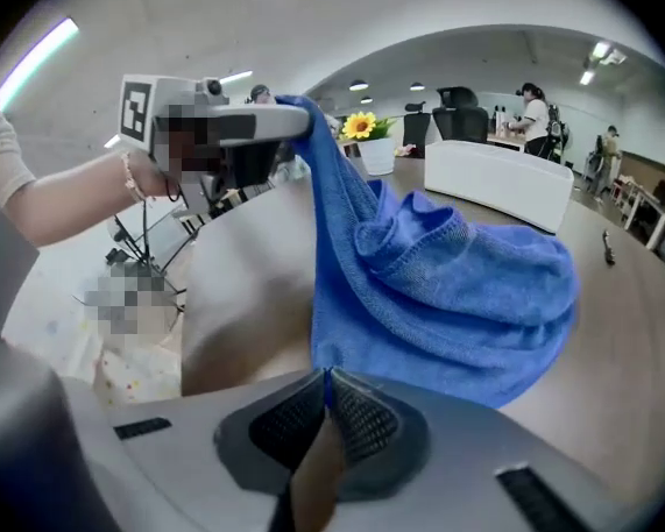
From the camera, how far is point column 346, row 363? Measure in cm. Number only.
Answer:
12.0
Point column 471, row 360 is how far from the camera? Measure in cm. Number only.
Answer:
9.0
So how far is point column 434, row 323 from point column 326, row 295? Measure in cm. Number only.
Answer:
9.2
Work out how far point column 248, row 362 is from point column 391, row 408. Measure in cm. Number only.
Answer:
12.9
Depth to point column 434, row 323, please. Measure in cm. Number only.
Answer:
12.3
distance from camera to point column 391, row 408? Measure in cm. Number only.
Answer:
5.8
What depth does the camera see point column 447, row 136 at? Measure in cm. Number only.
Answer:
113.9
